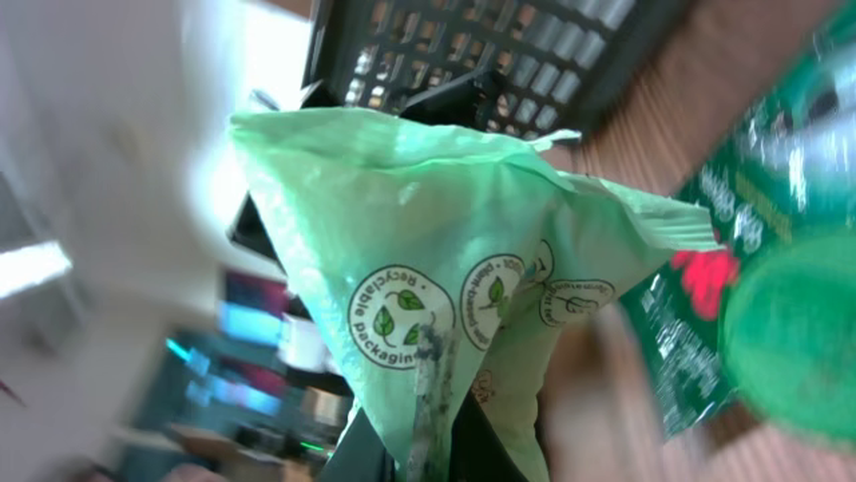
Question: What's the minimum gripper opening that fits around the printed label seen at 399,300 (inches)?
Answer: I'd estimate 0.6 in.

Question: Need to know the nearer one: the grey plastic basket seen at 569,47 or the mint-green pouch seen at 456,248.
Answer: Looks like the mint-green pouch.

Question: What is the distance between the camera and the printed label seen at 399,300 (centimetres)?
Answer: Roughly 6.7 cm from the viewpoint.

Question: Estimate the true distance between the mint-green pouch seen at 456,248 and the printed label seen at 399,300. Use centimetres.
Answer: My estimate is 1.3 cm.

